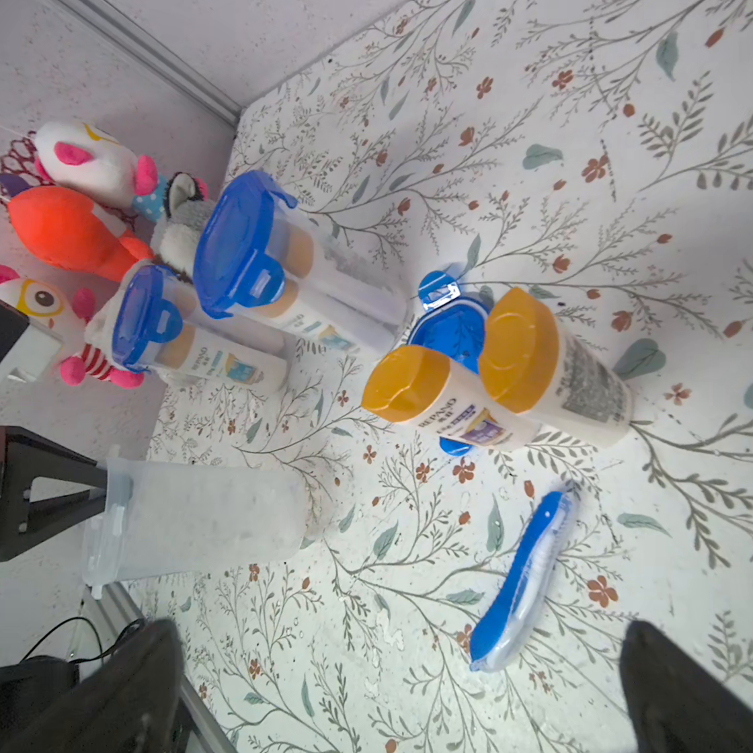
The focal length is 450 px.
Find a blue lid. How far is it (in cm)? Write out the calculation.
Location: (239, 275)
Edges: (235, 305), (255, 170)
Size in pixels = √((255 - 235)² + (305 - 170)²) = 136 px
Physical size ≈ 8.2 cm
Distance = focal length × physical size / size in pixels = 450 × 8.2 / 136 = 27.1 cm
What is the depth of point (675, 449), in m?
0.229
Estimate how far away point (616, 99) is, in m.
0.293
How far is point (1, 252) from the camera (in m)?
0.603
